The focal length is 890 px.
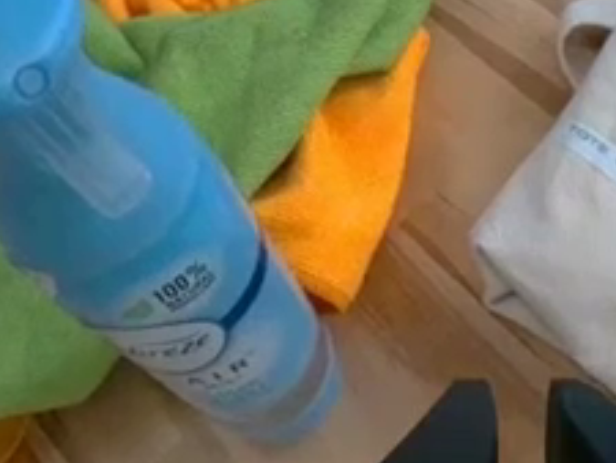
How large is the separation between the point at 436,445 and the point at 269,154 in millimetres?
288

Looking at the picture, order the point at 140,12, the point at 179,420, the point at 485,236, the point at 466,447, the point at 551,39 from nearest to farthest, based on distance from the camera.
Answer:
the point at 466,447 → the point at 485,236 → the point at 179,420 → the point at 551,39 → the point at 140,12

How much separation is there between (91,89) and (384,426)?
21.9 cm

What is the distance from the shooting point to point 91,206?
201mm

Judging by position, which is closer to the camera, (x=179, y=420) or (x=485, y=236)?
(x=485, y=236)

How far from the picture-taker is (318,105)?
376 millimetres

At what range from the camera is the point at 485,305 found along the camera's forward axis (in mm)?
375

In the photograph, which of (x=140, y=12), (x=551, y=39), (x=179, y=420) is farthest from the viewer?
(x=140, y=12)

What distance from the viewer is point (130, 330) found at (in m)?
0.247

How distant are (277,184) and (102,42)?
124 mm

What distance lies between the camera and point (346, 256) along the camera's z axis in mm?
358

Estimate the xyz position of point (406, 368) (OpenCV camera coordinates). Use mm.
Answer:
(43, 59, 377)

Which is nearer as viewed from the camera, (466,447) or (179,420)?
(466,447)

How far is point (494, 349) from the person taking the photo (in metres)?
0.371

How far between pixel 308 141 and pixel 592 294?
0.434ft

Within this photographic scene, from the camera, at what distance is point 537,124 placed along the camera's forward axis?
414 millimetres

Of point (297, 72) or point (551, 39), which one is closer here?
point (297, 72)

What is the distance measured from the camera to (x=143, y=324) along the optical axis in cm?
24.5

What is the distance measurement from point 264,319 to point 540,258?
0.123 meters

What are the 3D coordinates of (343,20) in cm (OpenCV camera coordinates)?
(1.7, -9.0, 38.6)

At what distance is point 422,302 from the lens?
0.388 metres

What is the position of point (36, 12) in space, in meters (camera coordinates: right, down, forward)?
(-0.049, -0.040, 0.173)

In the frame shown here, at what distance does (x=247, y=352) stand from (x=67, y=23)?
0.453 feet
